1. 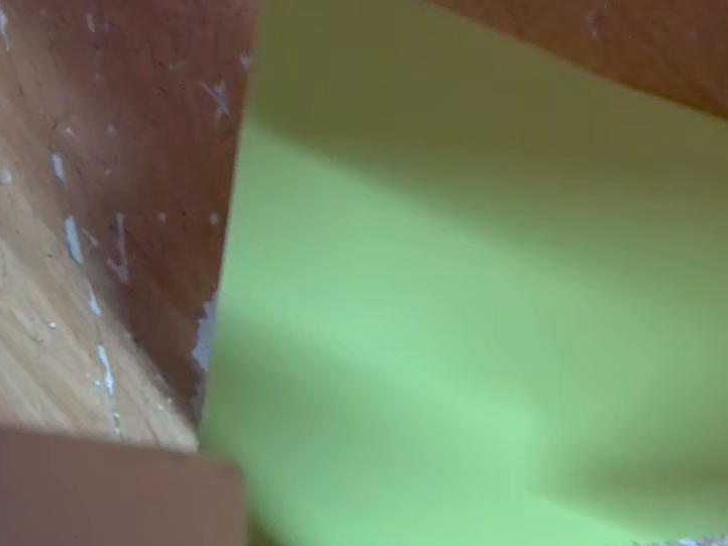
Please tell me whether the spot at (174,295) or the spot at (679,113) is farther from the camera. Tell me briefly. It would be the spot at (174,295).
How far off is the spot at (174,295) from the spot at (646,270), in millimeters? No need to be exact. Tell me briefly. roughly 108 mm
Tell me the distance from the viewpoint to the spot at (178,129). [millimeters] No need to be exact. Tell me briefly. Maybe 151 mm.
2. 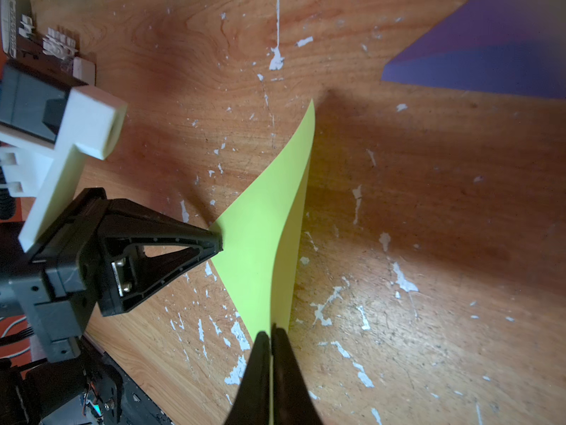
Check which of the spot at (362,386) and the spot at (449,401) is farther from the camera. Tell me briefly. The spot at (362,386), by depth.
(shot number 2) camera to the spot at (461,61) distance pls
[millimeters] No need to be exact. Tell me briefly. Roughly 112 mm from the viewpoint.
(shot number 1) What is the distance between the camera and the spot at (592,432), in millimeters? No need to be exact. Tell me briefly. Somewhere near 112 mm.
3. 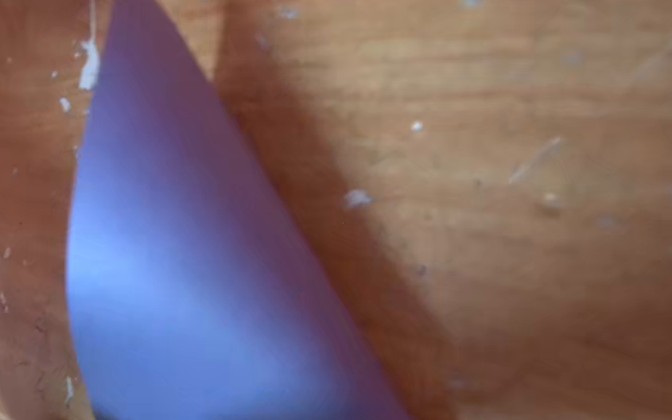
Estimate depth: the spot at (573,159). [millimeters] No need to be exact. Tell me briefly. It's 92 mm away.
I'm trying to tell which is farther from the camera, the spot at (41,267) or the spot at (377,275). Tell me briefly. The spot at (41,267).
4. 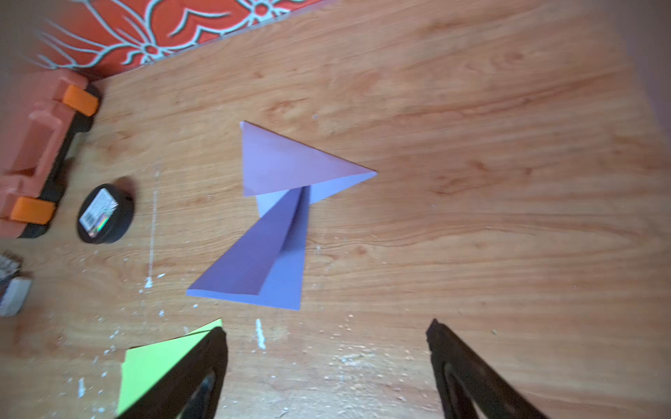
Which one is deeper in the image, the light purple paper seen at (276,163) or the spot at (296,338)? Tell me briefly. That's the light purple paper seen at (276,163).
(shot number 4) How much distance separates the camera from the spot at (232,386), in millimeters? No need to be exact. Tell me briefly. Roughly 242 mm.
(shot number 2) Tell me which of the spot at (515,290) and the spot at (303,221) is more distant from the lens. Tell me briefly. It's the spot at (303,221).
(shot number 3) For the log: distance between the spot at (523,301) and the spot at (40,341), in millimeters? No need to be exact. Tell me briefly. Around 133 mm, point to point.
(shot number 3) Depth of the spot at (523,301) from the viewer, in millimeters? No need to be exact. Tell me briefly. 94 mm.
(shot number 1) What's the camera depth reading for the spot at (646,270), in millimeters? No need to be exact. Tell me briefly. The depth is 99 mm.
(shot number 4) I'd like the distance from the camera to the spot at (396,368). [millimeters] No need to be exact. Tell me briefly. It's 207 mm away.
